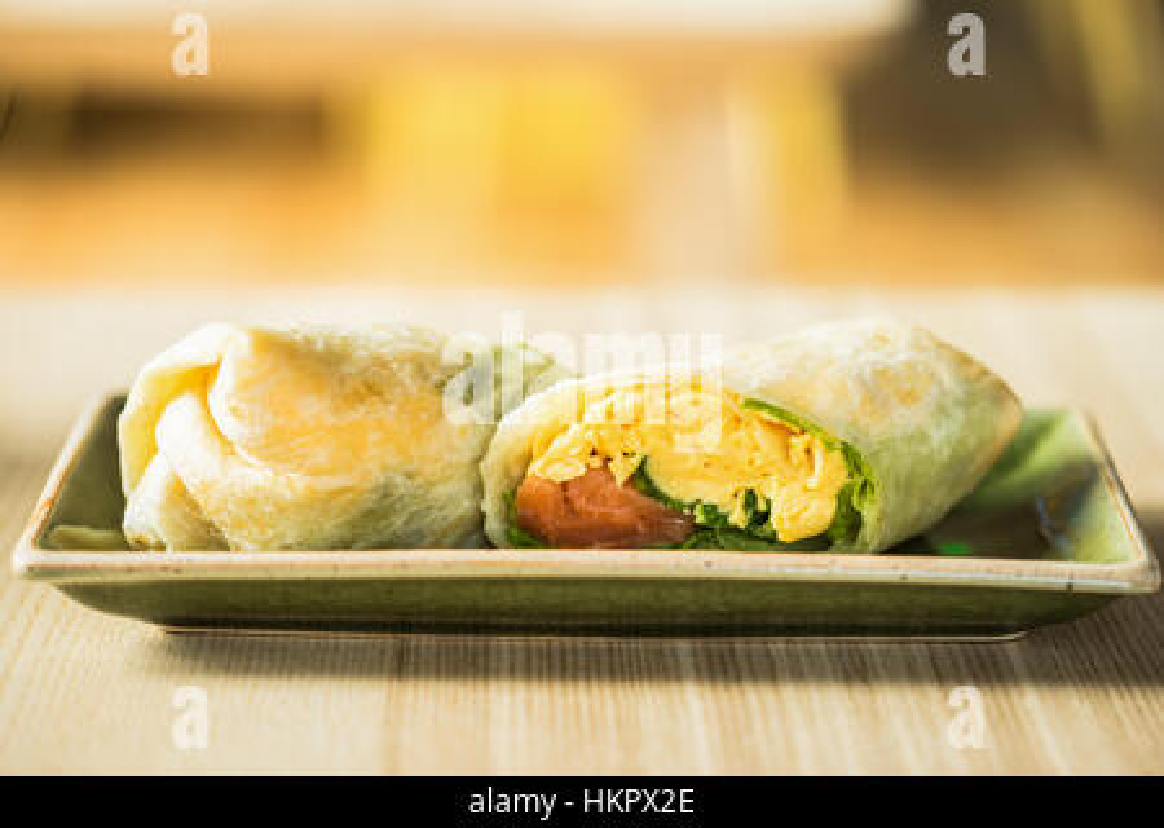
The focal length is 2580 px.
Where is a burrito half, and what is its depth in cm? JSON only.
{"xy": [756, 446], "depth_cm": 50.3}
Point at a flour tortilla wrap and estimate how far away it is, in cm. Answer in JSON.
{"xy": [834, 397], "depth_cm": 50.6}
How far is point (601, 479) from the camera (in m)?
0.505
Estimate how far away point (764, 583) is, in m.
0.464
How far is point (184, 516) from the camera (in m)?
0.501
